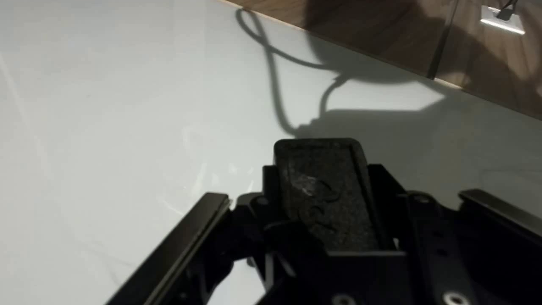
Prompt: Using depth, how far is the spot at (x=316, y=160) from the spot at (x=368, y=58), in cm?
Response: 33.5

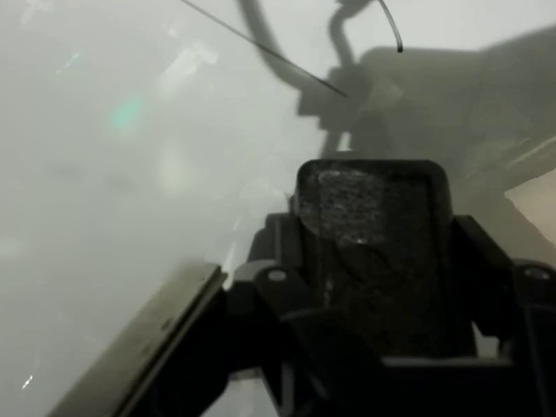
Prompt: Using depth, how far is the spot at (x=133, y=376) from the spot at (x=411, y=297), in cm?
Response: 8.5

